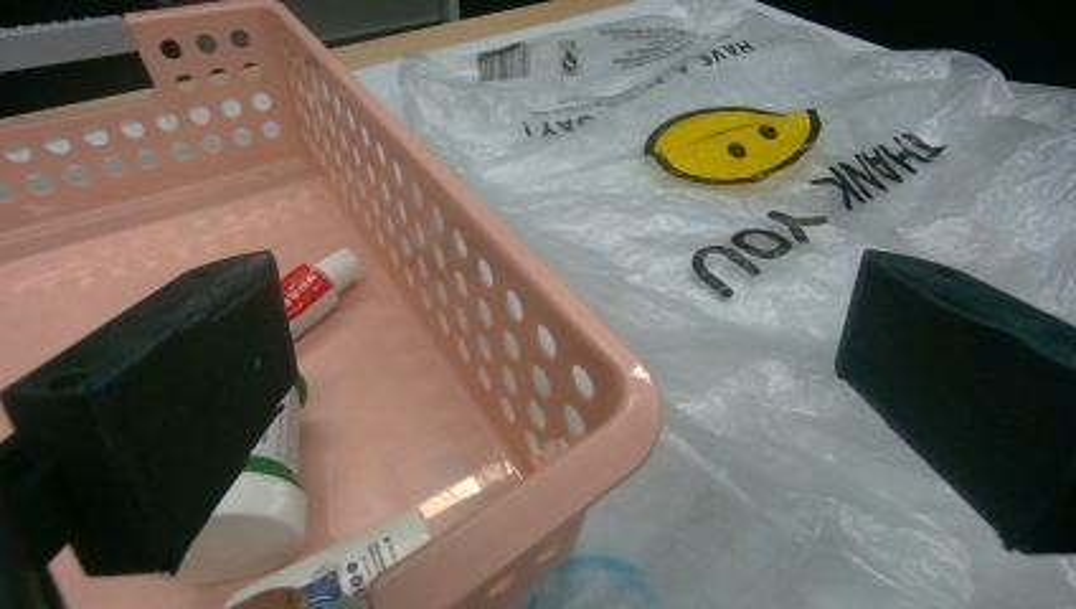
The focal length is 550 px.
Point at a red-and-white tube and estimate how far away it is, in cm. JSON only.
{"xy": [315, 282], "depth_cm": 21.9}
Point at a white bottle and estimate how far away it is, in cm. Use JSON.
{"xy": [252, 539], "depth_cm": 14.6}
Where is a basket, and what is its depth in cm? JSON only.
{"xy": [483, 412], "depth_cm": 19.9}
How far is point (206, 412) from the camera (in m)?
0.064
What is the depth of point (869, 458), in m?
0.196
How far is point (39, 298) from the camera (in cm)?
23.4
